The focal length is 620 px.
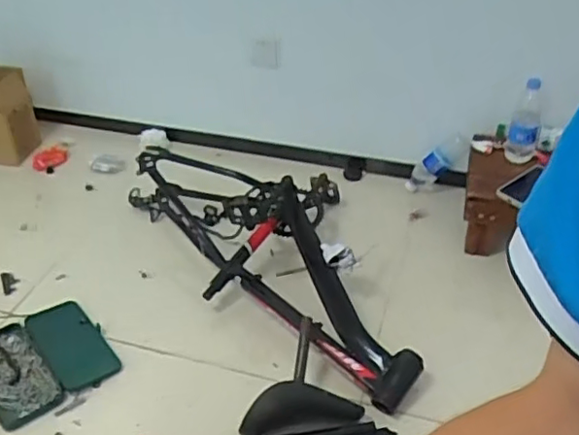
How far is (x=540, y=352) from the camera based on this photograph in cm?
120.0

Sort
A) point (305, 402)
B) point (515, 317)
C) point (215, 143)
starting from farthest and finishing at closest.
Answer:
point (215, 143) > point (515, 317) > point (305, 402)

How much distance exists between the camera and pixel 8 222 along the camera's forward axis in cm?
157.1

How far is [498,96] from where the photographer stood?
1.85 metres

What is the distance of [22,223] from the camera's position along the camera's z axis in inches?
62.04

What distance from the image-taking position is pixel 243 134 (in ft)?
5.96

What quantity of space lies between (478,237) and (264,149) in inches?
26.53

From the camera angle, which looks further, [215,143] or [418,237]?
[215,143]

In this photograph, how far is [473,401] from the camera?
118.2 cm

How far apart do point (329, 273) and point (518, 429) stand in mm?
1006

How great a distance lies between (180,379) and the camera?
4.072ft

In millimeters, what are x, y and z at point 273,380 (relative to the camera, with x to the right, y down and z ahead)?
(-33, 331, 1251)

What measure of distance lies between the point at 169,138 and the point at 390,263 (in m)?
0.77

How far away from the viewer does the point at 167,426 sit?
1.15 metres

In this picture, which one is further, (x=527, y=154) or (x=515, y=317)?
(x=527, y=154)

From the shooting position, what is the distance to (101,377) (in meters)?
1.22

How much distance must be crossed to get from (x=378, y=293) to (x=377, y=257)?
4.67 inches

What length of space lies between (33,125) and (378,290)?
1.11 metres

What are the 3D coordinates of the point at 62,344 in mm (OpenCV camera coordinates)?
(-470, 262, 1275)

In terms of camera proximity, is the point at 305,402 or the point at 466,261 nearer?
the point at 305,402

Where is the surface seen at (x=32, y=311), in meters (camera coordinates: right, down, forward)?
(-0.566, 0.207, 1.357)

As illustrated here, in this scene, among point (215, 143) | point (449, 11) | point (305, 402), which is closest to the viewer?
point (305, 402)

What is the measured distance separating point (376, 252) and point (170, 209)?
532 millimetres
